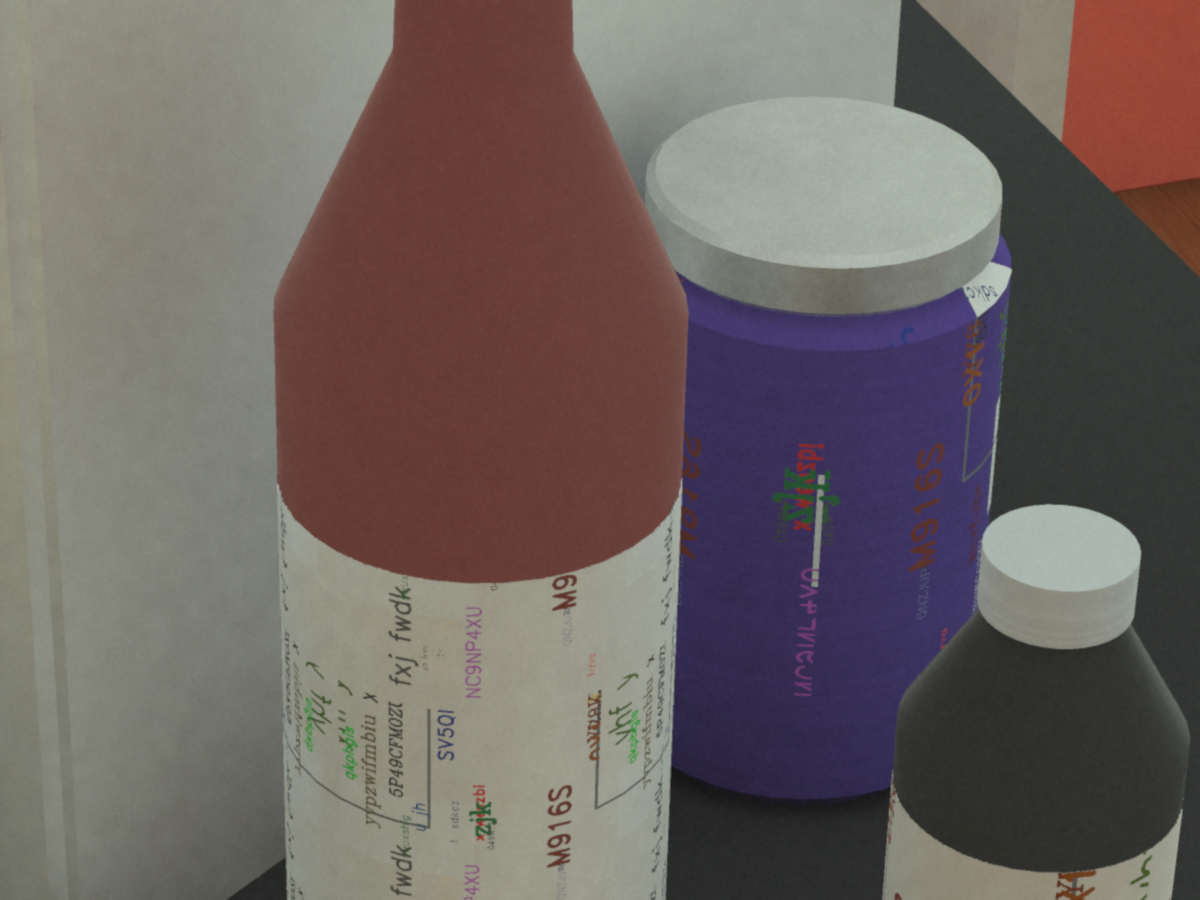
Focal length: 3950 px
**What distance is the bottle at pixel [1041, 731] from the camera at (cm)? Return JSON.**
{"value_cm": 74.6}

**Would point [1158, 513] be farther from the viewpoint than the jar at pixel [826, 429]? Return JSON.**
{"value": true}

**Please report the distance between the lens and point [521, 791]. (Unit: cm) Return JSON.**
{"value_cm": 73.7}

**Depth to point [222, 58], please. (Unit: cm) Return JSON.**
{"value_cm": 76.9}

**Estimate depth: point [417, 728]. (Unit: cm) Return JSON.**
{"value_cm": 72.9}

**farther from camera: point [914, 823] or point [1010, 300]? Return JSON.**
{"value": "point [1010, 300]"}

**Please give distance of the jar at pixel [826, 429] from the bottle at pixel [1041, 731]. (Unit: cm) Return JSON.**
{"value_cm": 12.0}

**Estimate the distance that separates point [914, 823] and point [506, 238]. (Unit: cm) Return JSON.**
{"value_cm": 15.5}

